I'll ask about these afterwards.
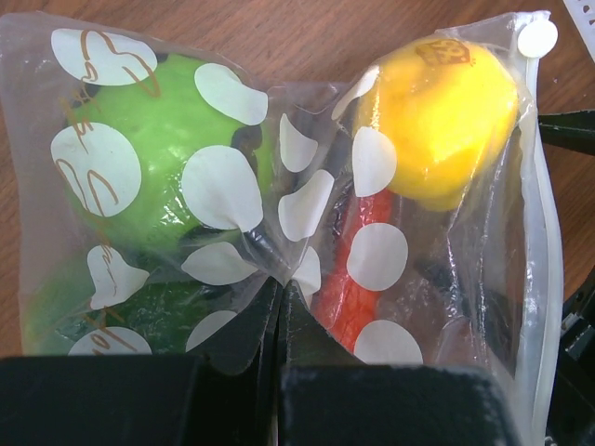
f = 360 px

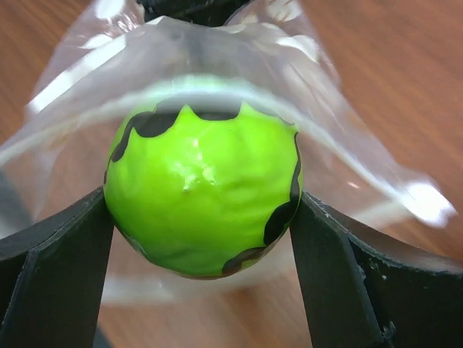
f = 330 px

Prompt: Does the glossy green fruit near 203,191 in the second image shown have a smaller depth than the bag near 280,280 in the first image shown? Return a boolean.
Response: True

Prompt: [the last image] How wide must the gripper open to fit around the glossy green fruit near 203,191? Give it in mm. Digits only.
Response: 75

